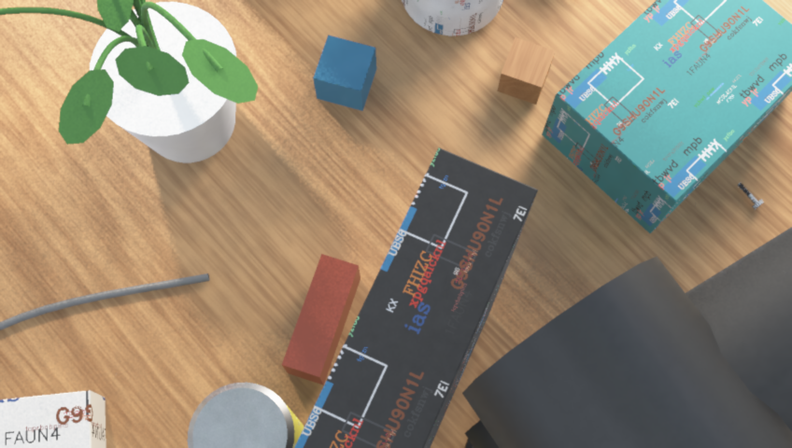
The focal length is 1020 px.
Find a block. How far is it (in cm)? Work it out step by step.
Position in the image: (321, 319)
Edges: (301, 377), (342, 260)
Size in the image = √((342 - 301)² + (377 - 260)²) = 124 px
Actual size ≈ 8.8 cm
Distance from the camera = focal length × actual size / size in the image = 1020 × 8.8 / 124 = 72.4 cm
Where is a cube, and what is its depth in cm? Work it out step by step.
Position in the image: (345, 73)
Edges: (336, 103), (353, 42)
Size in the image = √((353 - 336)² + (103 - 42)²) = 63 px
Actual size ≈ 5.0 cm
Distance from the camera = focal length × actual size / size in the image = 1020 × 5.0 / 63 = 81.0 cm
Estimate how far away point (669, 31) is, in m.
0.754
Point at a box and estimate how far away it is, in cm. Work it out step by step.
Position in the image: (672, 100)
Edges: (620, 33), (735, 148)
Size in the image = √((735 - 620)² + (148 - 33)²) = 163 px
Actual size ≈ 11.7 cm
Distance from the camera = focal length × actual size / size in the image = 1020 × 11.7 / 163 = 73.2 cm
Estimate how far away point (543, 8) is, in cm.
84.8
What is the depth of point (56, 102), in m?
0.825
